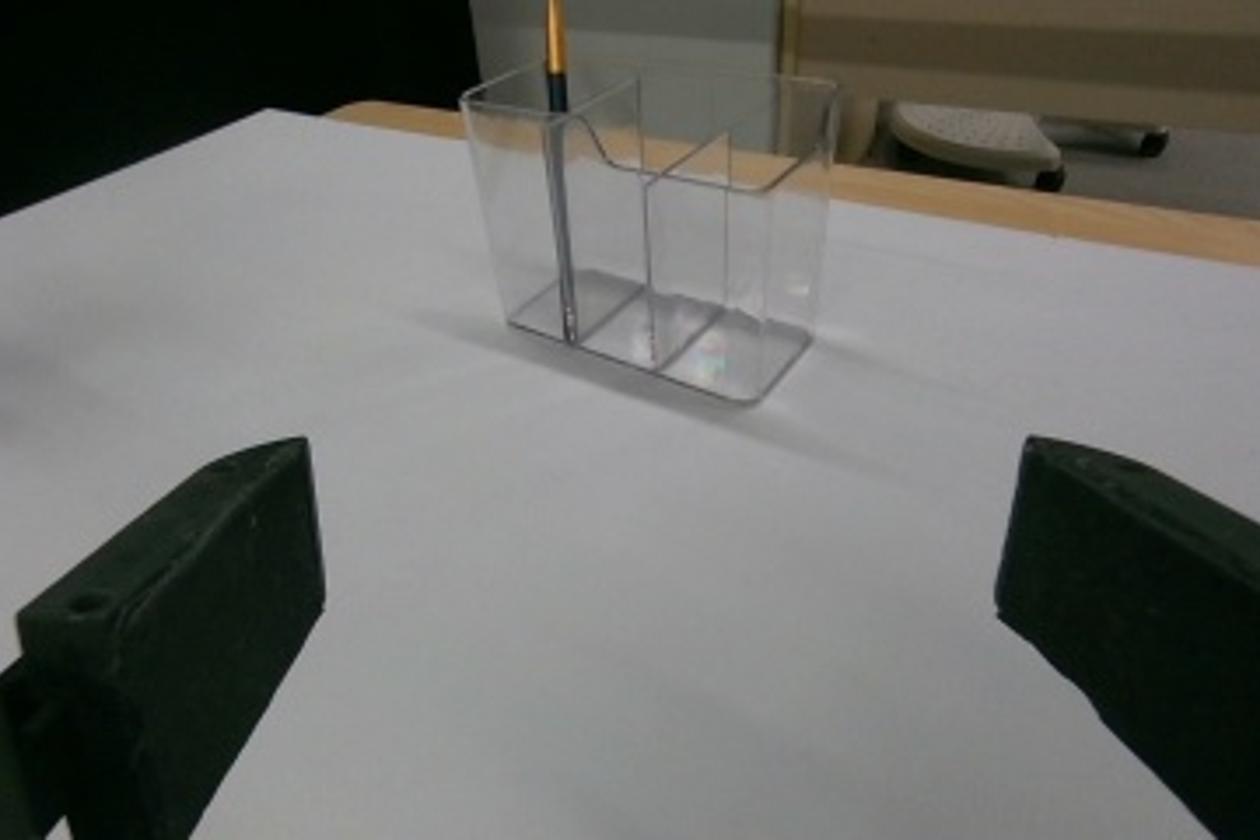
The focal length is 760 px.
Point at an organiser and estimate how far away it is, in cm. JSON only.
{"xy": [649, 187], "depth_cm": 24.9}
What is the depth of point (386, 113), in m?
0.683
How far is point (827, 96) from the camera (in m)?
0.255
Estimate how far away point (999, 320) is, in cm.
31.3
